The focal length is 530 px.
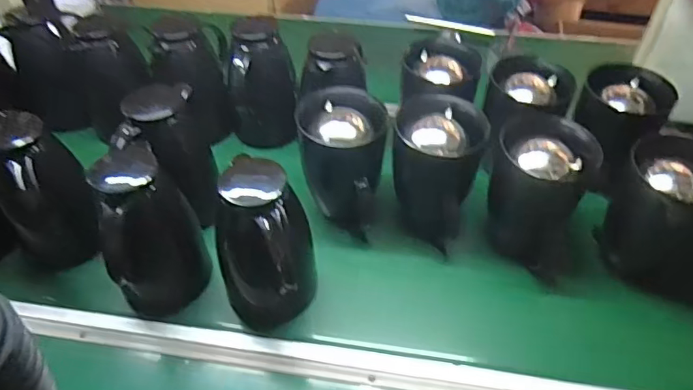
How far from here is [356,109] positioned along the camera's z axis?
0.77 m

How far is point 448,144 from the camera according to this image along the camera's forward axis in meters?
0.74

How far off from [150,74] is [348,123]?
421 millimetres

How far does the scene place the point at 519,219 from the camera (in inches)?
29.42

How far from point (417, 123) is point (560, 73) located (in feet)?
0.86

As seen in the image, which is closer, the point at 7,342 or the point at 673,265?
the point at 7,342

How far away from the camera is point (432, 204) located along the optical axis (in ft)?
2.49

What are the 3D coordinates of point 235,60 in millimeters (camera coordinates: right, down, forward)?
(-174, -211, 828)

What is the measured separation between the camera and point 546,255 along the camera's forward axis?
0.74 metres

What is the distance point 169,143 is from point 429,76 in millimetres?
412

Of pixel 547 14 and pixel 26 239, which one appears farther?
pixel 547 14

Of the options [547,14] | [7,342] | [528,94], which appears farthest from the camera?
[547,14]

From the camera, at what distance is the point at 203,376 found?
66.2 centimetres

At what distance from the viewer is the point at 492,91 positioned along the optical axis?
32.41 inches

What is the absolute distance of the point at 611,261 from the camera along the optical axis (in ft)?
2.62

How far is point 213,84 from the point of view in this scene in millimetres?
937

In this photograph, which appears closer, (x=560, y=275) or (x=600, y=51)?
(x=560, y=275)

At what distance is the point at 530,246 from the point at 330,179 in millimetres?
306

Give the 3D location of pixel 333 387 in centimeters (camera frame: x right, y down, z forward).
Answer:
(-1.7, 24.4, 66.4)

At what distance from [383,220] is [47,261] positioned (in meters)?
0.51

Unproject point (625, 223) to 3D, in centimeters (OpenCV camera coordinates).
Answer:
(41.3, 4.2, 77.7)

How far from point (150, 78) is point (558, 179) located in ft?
2.35

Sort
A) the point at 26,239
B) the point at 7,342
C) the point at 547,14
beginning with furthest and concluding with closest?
the point at 547,14
the point at 26,239
the point at 7,342
